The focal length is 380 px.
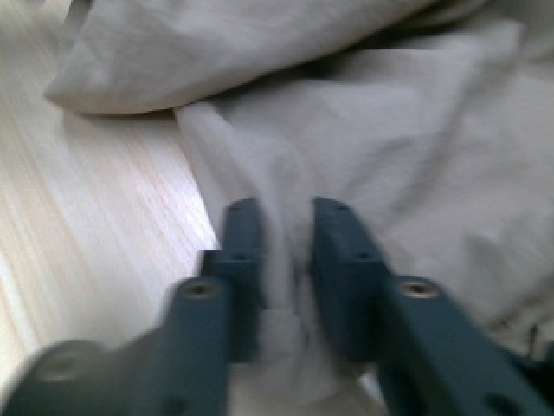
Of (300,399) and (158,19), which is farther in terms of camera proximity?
(158,19)

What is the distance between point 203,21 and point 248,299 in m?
0.110

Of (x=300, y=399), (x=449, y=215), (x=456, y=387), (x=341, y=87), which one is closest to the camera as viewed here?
(x=456, y=387)

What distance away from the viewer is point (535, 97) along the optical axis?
16.0 centimetres

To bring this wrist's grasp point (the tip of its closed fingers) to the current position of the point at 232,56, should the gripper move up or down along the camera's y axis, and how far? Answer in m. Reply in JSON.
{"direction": "up", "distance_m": 0.063}

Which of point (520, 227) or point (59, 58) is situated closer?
point (520, 227)

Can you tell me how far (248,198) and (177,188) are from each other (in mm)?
31

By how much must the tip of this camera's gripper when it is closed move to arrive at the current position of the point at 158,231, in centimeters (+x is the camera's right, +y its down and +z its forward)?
(-4.2, 0.2, 1.4)

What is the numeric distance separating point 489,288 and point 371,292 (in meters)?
0.036

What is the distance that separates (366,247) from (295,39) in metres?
0.099

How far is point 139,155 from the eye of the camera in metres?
0.145

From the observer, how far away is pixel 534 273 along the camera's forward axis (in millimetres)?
95

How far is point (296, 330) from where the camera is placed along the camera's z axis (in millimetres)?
88

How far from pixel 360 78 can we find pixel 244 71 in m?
0.051

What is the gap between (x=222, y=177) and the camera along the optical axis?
0.126 m

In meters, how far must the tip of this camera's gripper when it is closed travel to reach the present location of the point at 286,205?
0.007

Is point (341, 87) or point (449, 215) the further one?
point (341, 87)

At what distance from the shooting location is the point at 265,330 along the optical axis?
0.087m

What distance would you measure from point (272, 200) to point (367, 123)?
51 mm

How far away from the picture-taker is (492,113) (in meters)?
0.150

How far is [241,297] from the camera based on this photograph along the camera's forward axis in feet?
0.245

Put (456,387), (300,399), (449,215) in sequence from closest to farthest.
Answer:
1. (456,387)
2. (300,399)
3. (449,215)

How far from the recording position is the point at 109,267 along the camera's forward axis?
0.393 ft

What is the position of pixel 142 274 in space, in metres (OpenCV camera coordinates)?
(-0.043, 0.021, 0.118)

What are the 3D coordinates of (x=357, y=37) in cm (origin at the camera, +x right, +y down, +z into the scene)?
(3.3, -7.1, 15.9)

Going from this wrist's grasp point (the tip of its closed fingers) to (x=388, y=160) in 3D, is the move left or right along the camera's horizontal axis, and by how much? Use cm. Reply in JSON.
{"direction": "right", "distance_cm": 3.5}

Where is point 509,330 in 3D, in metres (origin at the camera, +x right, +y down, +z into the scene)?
(0.053, 0.028, 0.090)
